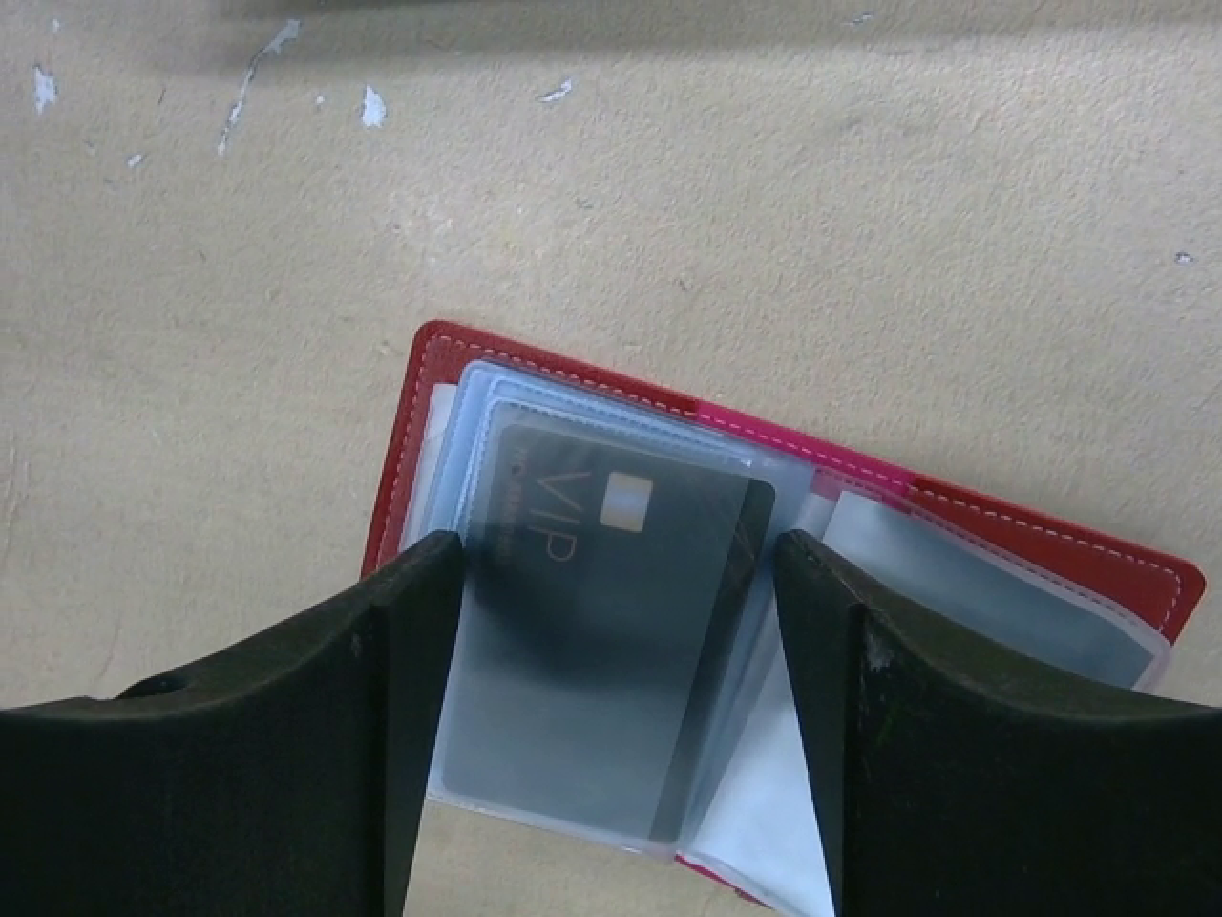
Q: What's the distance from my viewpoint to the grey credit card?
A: About 14.6 cm
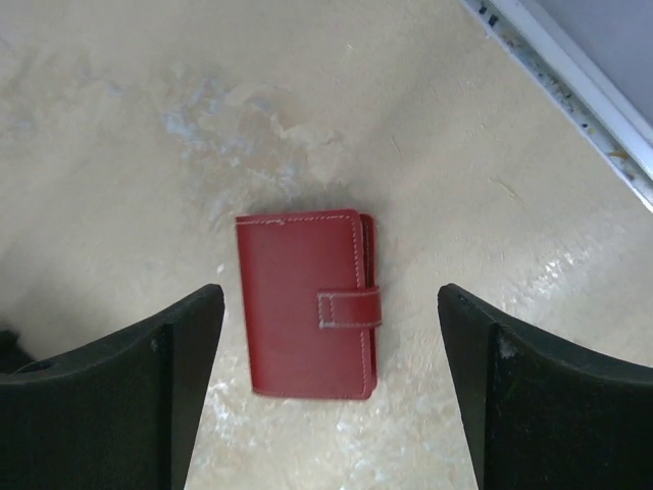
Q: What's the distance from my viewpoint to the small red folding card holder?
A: About 21.3 cm
